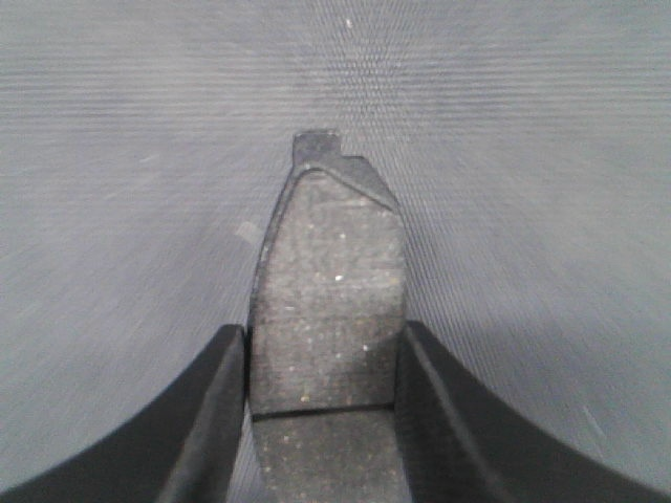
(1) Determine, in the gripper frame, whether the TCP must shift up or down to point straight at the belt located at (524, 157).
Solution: up
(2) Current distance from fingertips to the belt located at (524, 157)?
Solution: roughly 0.095 m
